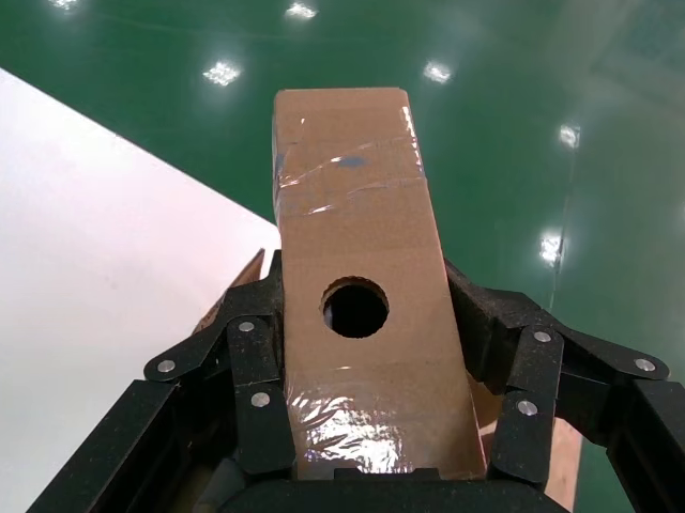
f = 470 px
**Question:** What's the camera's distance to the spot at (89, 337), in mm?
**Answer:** approx. 504 millimetres

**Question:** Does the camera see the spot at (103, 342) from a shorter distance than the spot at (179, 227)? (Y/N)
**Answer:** Y

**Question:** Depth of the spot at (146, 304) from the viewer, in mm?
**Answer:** approx. 534 millimetres

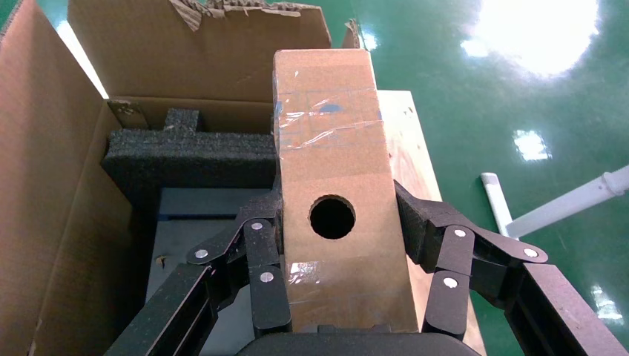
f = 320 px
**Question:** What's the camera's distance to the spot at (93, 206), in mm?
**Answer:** approx. 376 millimetres

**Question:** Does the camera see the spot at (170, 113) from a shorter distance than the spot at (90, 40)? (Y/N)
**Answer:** N

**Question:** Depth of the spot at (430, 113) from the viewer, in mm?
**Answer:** approx. 1829 millimetres

